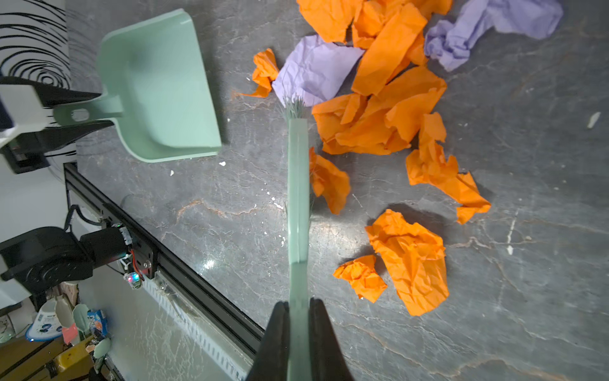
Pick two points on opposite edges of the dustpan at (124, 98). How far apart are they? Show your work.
Physical span ≈ 17.0 cm
Edges: (54, 116), (206, 79)
Apparent span = √((206 − 54)² + (116 − 79)²) = 156 px
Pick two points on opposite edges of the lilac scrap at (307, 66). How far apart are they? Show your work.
Physical span ≈ 5.9 cm
Edges: (289, 55), (339, 88)
Apparent span = √((339 − 289)² + (88 − 55)²) = 60 px
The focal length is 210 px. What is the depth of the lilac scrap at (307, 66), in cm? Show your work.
Distance from the camera = focal length × physical span ÷ apparent span = 210 × 5.9 ÷ 60 = 20.6 cm
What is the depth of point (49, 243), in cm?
33.2
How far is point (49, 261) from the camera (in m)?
0.320
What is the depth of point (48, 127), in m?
0.229
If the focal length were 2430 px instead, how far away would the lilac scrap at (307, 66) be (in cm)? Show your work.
Distance from the camera = focal length × physical span ÷ apparent span = 2430 × 5.9 ÷ 60 = 238.9 cm
